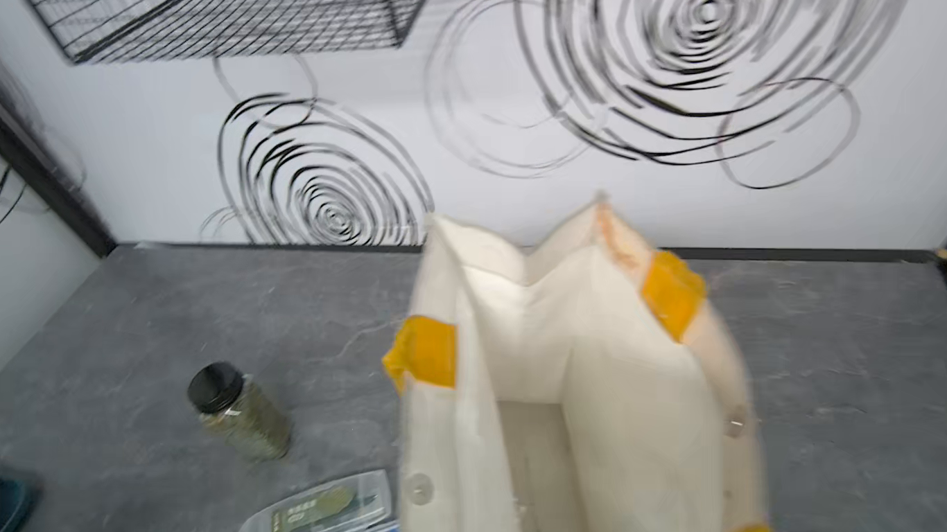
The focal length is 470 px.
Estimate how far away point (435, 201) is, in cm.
62.1
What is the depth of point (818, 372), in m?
0.438
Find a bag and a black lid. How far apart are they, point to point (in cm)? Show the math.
Bag: pixel (581, 473), depth ≈ 39.1 cm
Black lid: pixel (217, 384), depth ≈ 39.7 cm
Offset across the image ≈ 31.8 cm
Depth offset = 39.7 − 39.1 = 0.6 cm
Total distance = √(offset across the image² + depth offset²) = √(31.8² + 0.6²) = 31.8 cm
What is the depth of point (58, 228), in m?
0.721
